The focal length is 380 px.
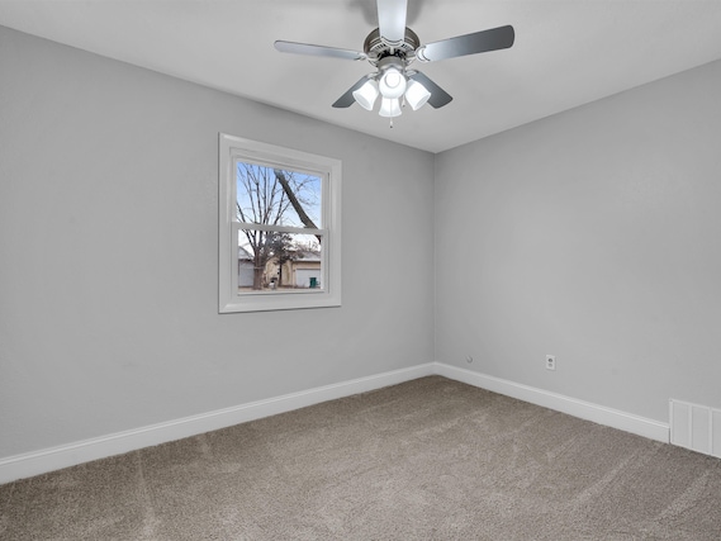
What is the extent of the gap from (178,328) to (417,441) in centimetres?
181

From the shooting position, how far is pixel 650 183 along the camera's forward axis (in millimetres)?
2581

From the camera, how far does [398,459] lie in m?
2.32

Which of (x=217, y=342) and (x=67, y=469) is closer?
(x=67, y=469)

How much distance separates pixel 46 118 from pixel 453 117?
279 centimetres

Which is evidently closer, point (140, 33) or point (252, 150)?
point (140, 33)

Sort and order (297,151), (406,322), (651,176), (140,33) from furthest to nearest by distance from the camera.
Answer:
(406,322) > (297,151) > (651,176) > (140,33)

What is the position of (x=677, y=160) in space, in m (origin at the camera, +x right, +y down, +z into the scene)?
(2.11, -0.73, 2.47)

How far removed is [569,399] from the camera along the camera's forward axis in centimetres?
301

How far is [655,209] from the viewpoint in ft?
8.40

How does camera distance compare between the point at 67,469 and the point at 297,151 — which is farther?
the point at 297,151

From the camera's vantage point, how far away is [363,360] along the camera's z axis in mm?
3602

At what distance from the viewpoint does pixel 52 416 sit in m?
2.21

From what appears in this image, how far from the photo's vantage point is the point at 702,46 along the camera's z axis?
2.16 metres

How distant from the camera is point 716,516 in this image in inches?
68.4

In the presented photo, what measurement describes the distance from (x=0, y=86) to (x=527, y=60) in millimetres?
3007

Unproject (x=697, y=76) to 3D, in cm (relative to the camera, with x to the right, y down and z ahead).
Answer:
(217, -124, 238)

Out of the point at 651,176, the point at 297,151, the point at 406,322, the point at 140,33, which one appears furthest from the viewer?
the point at 406,322

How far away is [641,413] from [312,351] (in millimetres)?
2504

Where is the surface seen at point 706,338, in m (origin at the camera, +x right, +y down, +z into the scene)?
(2.20, 0.44, 2.35)

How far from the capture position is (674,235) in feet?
8.11

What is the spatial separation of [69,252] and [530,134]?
3549mm

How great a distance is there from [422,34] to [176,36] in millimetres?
1385
